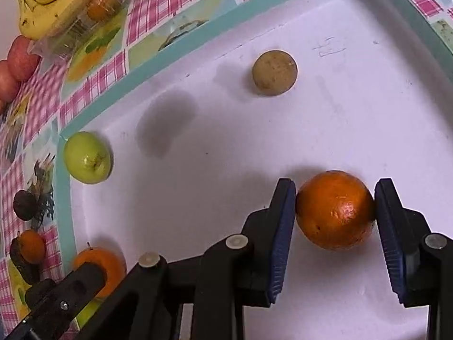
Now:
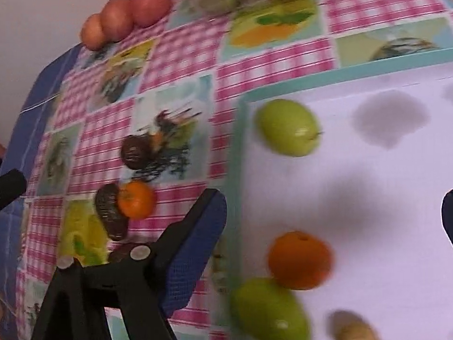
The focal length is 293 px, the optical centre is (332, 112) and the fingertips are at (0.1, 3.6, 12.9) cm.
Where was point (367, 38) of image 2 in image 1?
[154, 38]
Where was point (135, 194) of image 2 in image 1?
[26, 242]
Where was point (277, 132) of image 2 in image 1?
[71, 166]
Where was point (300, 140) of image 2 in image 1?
[88, 169]
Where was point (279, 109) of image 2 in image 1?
[69, 145]
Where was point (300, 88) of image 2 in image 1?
[96, 114]
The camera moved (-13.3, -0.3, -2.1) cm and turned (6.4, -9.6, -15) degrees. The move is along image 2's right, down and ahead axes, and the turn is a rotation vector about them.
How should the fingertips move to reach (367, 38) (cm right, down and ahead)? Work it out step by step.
Same point in image 1: (154, 38)
Lens distortion: too large to triangulate
Estimated depth ≈ 26.6 cm
Right of the camera ≈ 3.3 cm
Down from the camera ≈ -6.9 cm
Offset = (right, down, depth) - fingertips = (3.3, -6.9, 26.6) - (0.1, 3.6, 12.9) = (3.2, -10.5, 13.7) cm
Between the fingers? no
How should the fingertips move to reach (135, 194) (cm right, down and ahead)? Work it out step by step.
Same point in image 1: (26, 242)
Lens distortion: too large to triangulate
Estimated depth ≈ 20.1 cm
Right of the camera ≈ -16.7 cm
Down from the camera ≈ 7.0 cm
Offset = (right, down, depth) - fingertips = (-16.7, 7.0, 20.1) - (0.1, 3.6, 12.9) = (-16.8, 3.4, 7.2) cm
Between the fingers? no
